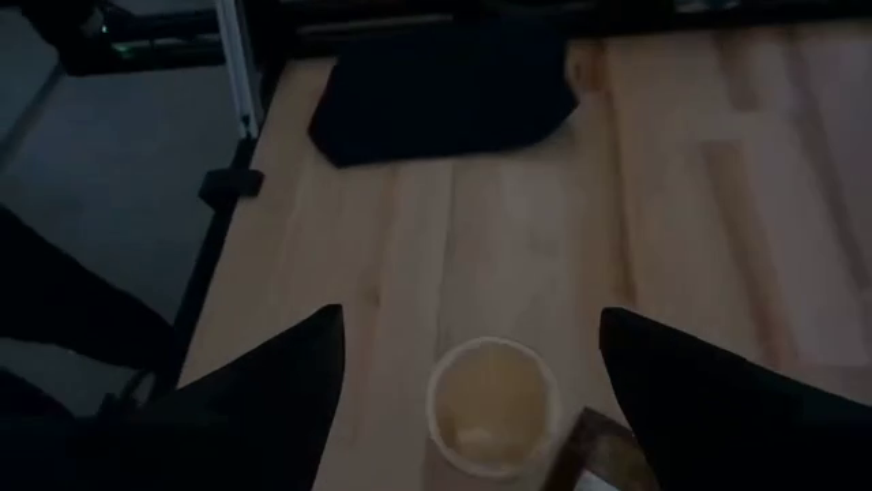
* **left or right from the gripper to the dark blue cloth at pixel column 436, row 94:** left
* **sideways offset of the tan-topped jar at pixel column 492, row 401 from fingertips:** 1.1 cm to the right
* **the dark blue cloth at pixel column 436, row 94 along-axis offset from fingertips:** 32.3 cm
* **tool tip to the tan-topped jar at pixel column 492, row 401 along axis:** 5.7 cm
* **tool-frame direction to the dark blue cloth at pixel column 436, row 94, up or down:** up
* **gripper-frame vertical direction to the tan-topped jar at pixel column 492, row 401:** down
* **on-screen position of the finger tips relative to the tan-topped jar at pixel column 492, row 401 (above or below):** above
